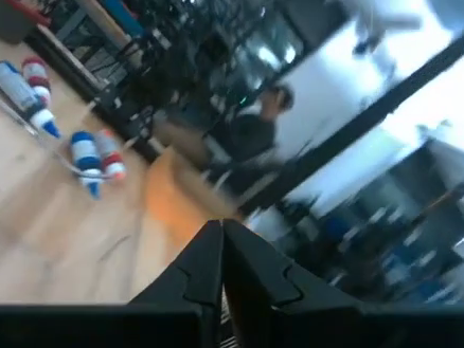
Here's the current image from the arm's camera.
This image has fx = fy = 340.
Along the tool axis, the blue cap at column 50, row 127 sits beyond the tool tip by 36.9cm.
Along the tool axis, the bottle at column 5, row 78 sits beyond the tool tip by 36.4cm.
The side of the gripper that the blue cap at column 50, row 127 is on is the left.
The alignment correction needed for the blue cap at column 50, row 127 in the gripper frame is 20.9cm left and 4.7cm down.
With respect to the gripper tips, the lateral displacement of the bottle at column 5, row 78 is 25.7cm left.
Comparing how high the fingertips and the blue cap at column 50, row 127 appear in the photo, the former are lower.
